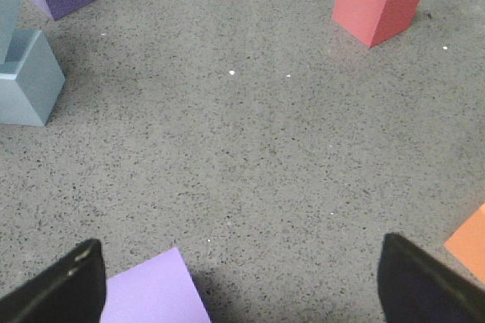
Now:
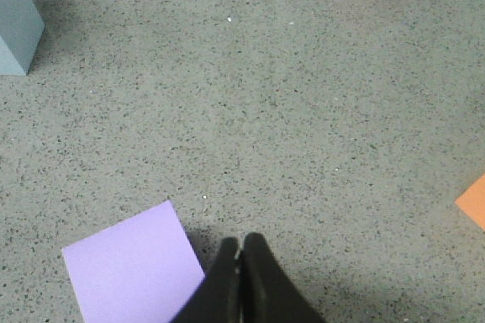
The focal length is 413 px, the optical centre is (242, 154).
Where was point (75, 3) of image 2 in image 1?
[90, 59]
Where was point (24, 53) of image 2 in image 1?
[44, 106]
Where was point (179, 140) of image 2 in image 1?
[185, 186]
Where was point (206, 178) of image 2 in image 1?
[210, 222]
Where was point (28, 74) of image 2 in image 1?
[46, 125]
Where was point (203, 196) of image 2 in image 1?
[208, 239]
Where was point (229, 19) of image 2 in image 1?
[232, 73]
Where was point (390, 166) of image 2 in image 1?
[382, 211]
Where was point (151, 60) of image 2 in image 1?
[160, 111]
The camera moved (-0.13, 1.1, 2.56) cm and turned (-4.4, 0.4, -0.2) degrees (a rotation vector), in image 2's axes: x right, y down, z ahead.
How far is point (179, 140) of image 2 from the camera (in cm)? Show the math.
Same point in image 1: (185, 186)
Lens distortion: small
Corrected for the turn = (185, 186) rotated by (4.4, -0.4, 0.2) degrees = (182, 154)
Parallax in y = 154 - 140 = 14 px
Pixels from centre = 154 - 154 = 0 px
Depth = (focal length × move down - pixels from centre × move ahead) / parallax = (413 × 1.1 - 0 × 2.56) / 14 = (454.3 - 0) / 14 = 454.3 / 14 = 32.5 cm
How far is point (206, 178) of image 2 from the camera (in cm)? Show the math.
Same point in image 1: (210, 222)
Lens distortion: small
Corrected for the turn = (210, 222) rotated by (4.4, -0.4, 0.2) degrees = (207, 190)
Parallax in y = 190 - 178 = 12 px
Pixels from centre = 190 - 154 = 36 px
Depth = (focal length × move down - pixels from centre × move ahead) / parallax = (413 × 1.1 - 36 × 2.56) / 12 = (454.3 - 92.16) / 12 = 362.14 / 12 = 30.2 cm
